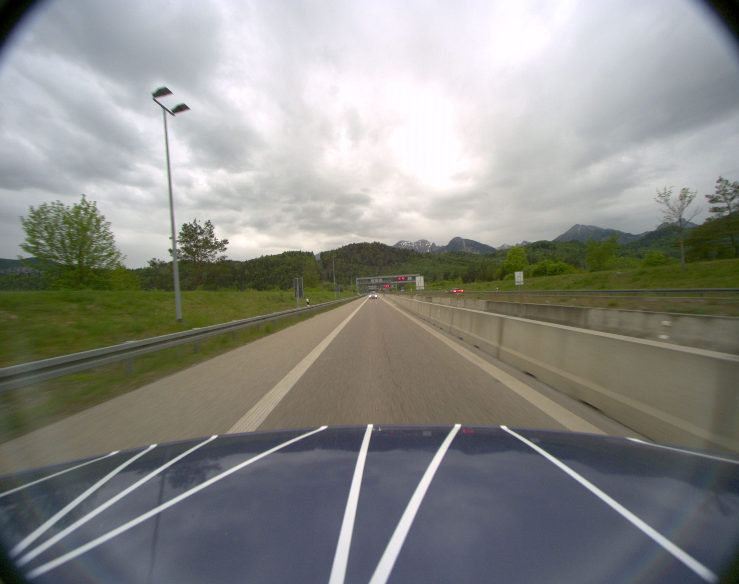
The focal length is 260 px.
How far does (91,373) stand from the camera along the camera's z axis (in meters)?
4.27

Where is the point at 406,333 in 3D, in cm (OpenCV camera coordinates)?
(140, 151, 1018)

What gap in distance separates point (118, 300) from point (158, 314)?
2010 millimetres

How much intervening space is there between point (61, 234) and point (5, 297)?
9.49m

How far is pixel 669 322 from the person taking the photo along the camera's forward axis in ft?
18.8

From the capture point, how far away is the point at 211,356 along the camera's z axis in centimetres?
726

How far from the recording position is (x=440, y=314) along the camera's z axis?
1051cm

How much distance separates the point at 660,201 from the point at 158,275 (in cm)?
4647

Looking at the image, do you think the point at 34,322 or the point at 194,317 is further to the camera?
the point at 194,317

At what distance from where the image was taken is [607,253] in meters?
36.8

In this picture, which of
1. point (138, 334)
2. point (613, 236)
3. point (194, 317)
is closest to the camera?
point (138, 334)

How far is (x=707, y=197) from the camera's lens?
25.7m

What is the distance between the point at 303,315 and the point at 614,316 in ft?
50.5

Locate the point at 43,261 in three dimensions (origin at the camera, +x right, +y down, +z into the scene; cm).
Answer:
(-2050, -206, 1623)

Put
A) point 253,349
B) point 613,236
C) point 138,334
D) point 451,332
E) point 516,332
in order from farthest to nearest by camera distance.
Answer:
point 613,236 > point 138,334 > point 451,332 > point 253,349 > point 516,332

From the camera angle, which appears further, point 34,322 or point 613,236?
point 613,236

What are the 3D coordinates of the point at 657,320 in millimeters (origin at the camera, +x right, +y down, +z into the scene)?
(6607, 578, 5987)

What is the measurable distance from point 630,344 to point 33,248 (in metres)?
27.7

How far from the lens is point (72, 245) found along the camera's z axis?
16.4m

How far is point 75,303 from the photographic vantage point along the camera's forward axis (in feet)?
36.1

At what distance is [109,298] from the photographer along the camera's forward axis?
503 inches

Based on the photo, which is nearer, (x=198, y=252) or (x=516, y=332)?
(x=516, y=332)

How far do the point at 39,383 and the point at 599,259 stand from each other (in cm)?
5260
